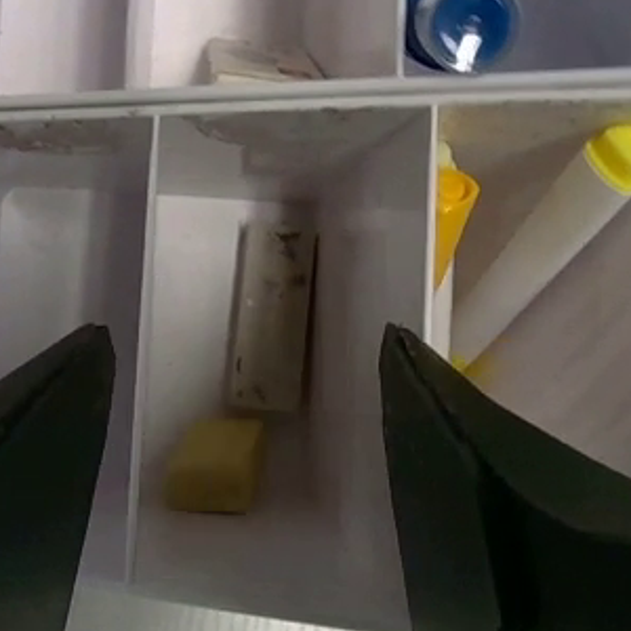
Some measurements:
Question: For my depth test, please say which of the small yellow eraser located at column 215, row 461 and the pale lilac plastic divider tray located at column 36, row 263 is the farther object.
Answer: The pale lilac plastic divider tray.

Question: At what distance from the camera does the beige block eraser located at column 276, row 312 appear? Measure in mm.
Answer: 248 millimetres.

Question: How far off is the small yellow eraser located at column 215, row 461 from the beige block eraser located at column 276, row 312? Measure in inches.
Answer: 2.1 inches.

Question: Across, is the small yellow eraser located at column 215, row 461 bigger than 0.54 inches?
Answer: Yes.

